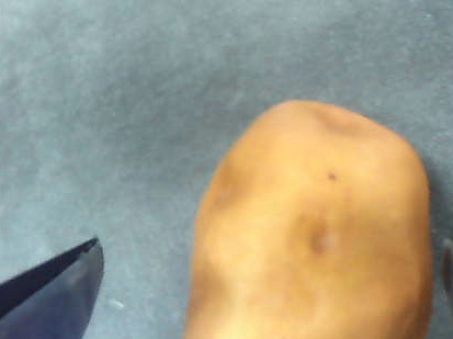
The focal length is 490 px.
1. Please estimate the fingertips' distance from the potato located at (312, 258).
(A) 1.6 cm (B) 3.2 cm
B
